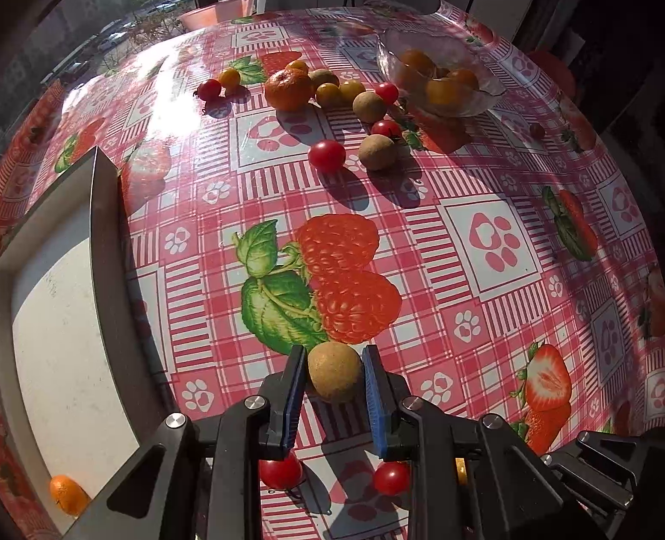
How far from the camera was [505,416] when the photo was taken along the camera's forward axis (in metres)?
0.12

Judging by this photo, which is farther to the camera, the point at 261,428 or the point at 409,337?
the point at 409,337

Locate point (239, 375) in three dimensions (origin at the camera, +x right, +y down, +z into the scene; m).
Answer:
(-0.048, 0.054, 0.123)

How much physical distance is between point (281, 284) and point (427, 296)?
0.08m

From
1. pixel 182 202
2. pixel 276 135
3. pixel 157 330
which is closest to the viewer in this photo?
pixel 157 330

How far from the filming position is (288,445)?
65mm

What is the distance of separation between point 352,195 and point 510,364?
0.15 m

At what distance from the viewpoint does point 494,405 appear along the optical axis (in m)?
0.12

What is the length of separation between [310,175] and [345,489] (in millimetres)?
189

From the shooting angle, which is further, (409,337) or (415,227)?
(415,227)

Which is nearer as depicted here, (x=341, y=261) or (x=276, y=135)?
(x=341, y=261)

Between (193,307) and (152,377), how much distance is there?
0.164 ft

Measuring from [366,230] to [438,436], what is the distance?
11.7cm

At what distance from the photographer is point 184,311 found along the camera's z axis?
5.16 inches

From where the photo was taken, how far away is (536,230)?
0.542ft

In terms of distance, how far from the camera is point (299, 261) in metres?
0.14

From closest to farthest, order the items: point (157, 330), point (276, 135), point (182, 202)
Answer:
point (157, 330), point (182, 202), point (276, 135)

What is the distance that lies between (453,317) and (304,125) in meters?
0.17

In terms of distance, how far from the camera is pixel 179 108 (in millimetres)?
188

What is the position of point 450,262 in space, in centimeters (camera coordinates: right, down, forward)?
(7.2, -0.5, 14.9)

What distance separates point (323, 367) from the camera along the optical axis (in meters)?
0.10

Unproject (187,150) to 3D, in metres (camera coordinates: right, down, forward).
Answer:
(-0.113, -0.095, 0.169)

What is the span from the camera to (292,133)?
0.18 metres
